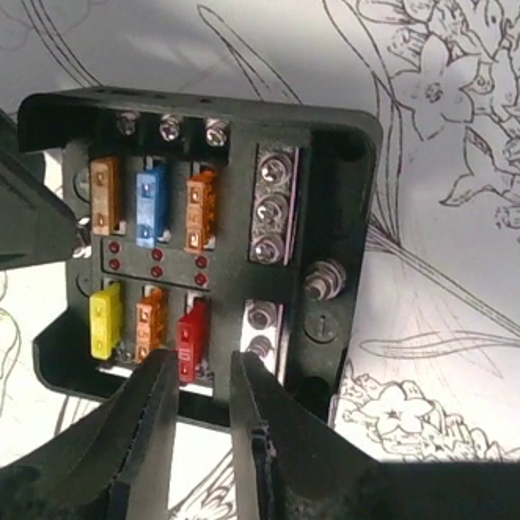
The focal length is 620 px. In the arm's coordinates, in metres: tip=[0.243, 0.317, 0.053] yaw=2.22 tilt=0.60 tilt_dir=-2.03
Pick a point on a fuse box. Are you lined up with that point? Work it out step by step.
Fuse box: at (325, 208)
Spot straight below the gripper: (215, 328)
Error right in the image ≈ 0.027 m
Error up in the image ≈ 0.034 m
Image right, in the arm's axes = (cos(yaw), sin(yaw)) = (cos(2.22), sin(2.22)) = (-0.605, 0.797)
Image up, in the arm's axes = (-sin(yaw), cos(yaw)) = (-0.797, -0.605)
Move = error right × image right + error up × image up = 0.027 × (-0.605, 0.797) + 0.034 × (-0.797, -0.605) = (-0.043, 0.001) m
New position = tip + move = (0.243, 0.317) + (-0.043, 0.001) = (0.200, 0.318) m
Distance to move = √((-0.043)² + 0.001²) = 0.043 m
Lined up (within 0.02 m)? 0.043 ≥ 0.02, so no
